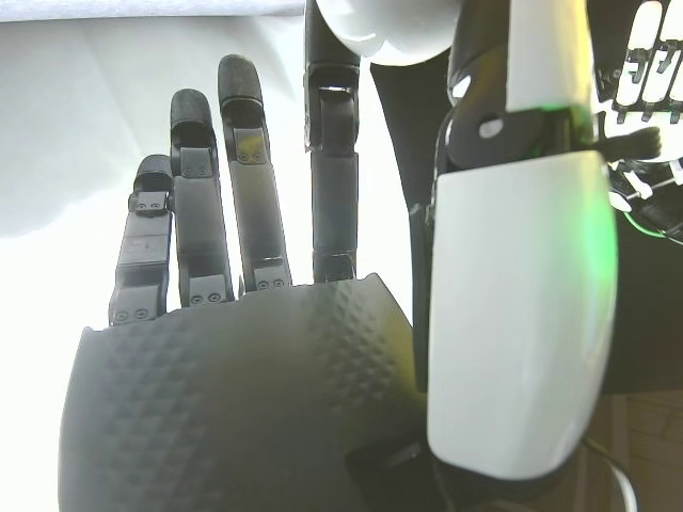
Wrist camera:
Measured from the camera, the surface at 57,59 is 25.7 centimetres away.
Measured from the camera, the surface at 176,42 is 31.5 centimetres away.
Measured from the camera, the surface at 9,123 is 23.9 centimetres away.
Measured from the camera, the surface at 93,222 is 28.9 centimetres away.
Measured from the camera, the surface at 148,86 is 30.8 centimetres away.
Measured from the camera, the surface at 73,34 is 26.3 centimetres away.
